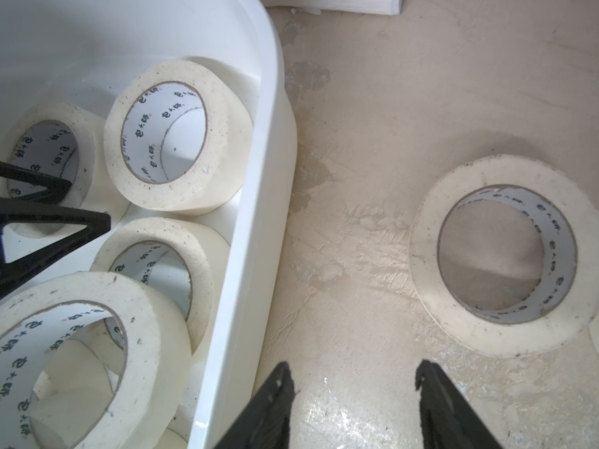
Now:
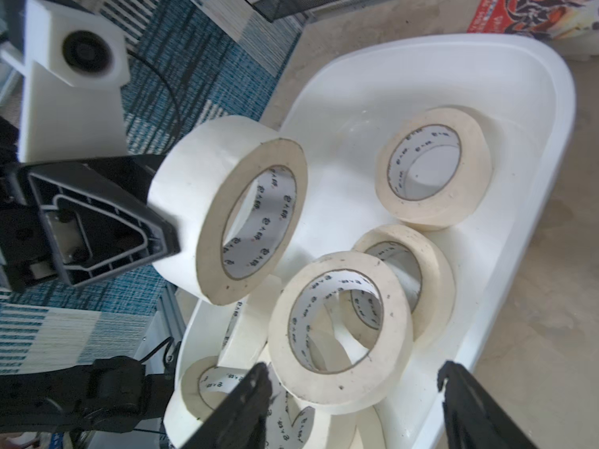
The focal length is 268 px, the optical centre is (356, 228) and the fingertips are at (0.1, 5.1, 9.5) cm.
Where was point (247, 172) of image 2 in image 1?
out of view
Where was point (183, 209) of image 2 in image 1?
out of view
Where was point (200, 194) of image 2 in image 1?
out of view
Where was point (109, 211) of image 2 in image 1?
out of view
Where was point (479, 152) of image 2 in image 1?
[227, 114]
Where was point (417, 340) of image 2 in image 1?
[198, 349]
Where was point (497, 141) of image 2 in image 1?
[249, 99]
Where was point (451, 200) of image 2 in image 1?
[206, 176]
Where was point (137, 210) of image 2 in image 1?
out of view
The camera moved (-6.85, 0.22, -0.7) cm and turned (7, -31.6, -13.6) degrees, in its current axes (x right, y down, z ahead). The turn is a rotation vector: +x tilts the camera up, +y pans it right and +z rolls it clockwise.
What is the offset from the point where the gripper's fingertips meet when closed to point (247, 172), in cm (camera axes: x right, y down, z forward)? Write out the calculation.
Match in image 1: out of view, so can't triangulate
Depth ≈ 15.0 cm
Right of the camera ≈ -6.1 cm
Down from the camera ≈ -2.9 cm
From the fingertips = (right, down, depth) - fingertips = (-6.1, -2.9, 15.0) - (0.1, 5.1, 9.5) = (-6.2, -8.0, 5.5) cm
Would closing now pinch that exact spot? no
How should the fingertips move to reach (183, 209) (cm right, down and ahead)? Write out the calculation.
Match in image 1: out of view, so can't triangulate
Depth ≈ 13.6 cm
Right of the camera = (x - centre x) · depth / focal length = (183 - 356) · 13.6 / 268 = -8.8 cm
Down from the camera = (y - centre y) · depth / focal length = (209 - 228) · 13.6 / 268 = -1.0 cm
From the fingertips = (right, down, depth) - fingertips = (-8.8, -1.0, 13.6) - (0.1, 5.1, 9.5) = (-8.9, -6.1, 4.1) cm
Would closing now pinch that exact spot? no
